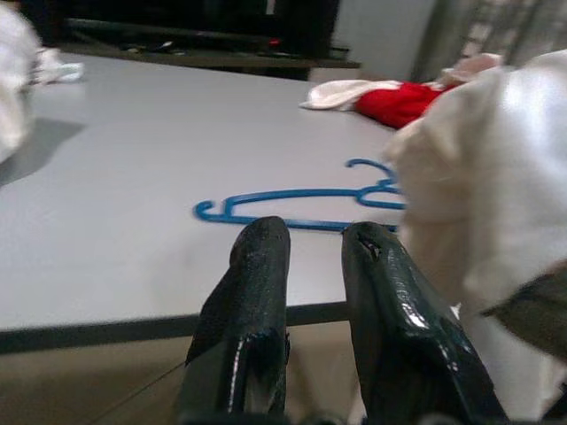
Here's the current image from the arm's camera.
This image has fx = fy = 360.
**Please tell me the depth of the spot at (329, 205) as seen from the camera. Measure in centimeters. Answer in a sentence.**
The spot at (329, 205) appears at a camera distance of 32.2 centimeters.

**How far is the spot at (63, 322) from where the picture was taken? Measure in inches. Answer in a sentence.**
The depth of the spot at (63, 322) is 6.7 inches.

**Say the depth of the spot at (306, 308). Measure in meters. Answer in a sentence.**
The spot at (306, 308) sits 0.204 meters from the camera.

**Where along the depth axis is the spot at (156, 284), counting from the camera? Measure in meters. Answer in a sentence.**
Relative to the camera, the spot at (156, 284) sits at a depth of 0.203 meters.

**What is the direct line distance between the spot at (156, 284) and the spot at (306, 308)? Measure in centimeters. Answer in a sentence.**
The vector from the spot at (156, 284) to the spot at (306, 308) has a length of 8.6 centimeters.

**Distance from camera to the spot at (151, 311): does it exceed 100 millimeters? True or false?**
true

